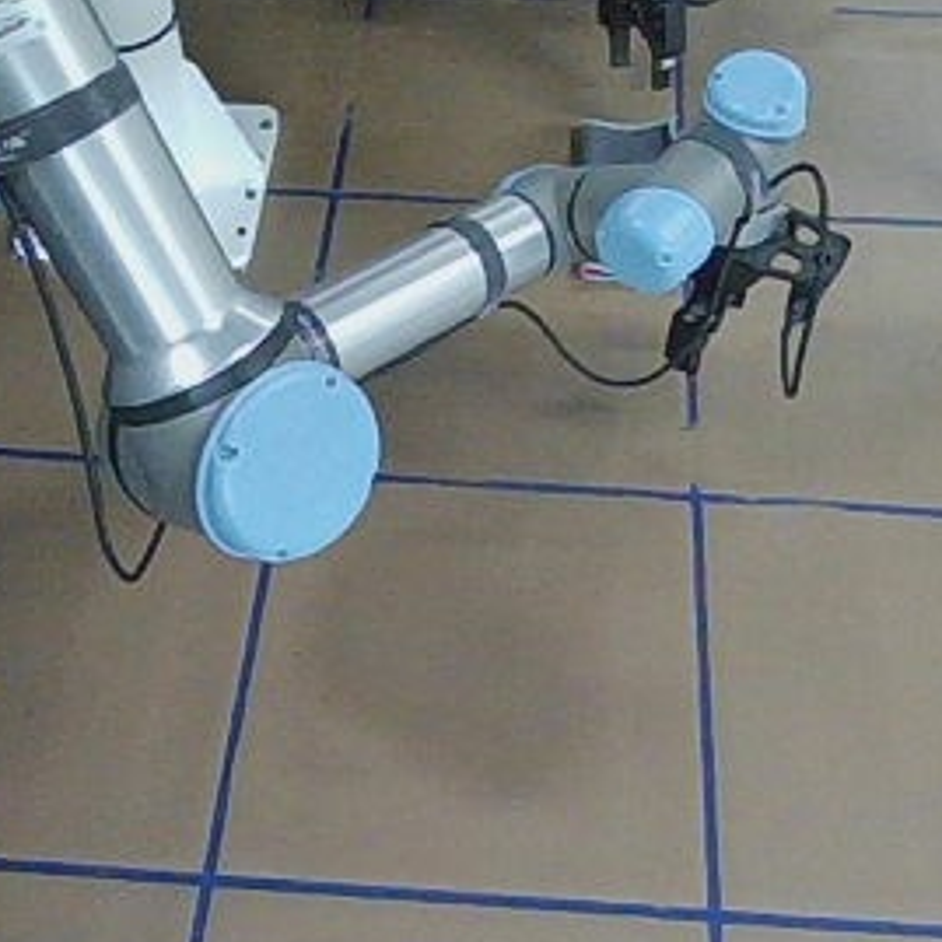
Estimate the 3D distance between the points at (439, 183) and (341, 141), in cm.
13.6
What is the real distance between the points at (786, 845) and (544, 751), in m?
0.208
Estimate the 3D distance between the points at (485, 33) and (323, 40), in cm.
20.6
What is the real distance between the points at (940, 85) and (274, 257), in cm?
85.8
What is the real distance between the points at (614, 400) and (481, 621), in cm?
28.9
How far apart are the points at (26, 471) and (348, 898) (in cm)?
53.3
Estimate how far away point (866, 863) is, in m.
1.030
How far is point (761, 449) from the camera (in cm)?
127.2
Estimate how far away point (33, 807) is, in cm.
105.8
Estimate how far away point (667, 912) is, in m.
1.005
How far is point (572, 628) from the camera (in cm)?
115.3
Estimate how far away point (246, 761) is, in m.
1.082
